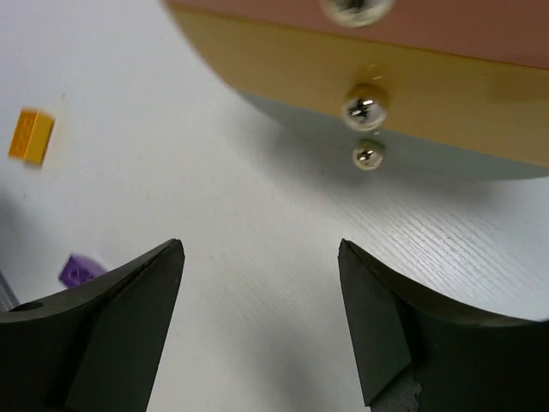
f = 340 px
**Question:** what's the forward distance to the drawer @ x=498, y=30 from the fingertips along the approach axis
(in centimetres)
**Answer:** 3.5 cm

**Question:** Side offset from my fingertips to the shiny knob @ x=369, y=154 (centimetres)?
**Answer:** 7.1 cm right

**Question:** For alignment with the purple brick, is a left correction of the hand required? (Y/N)
**Answer:** Y

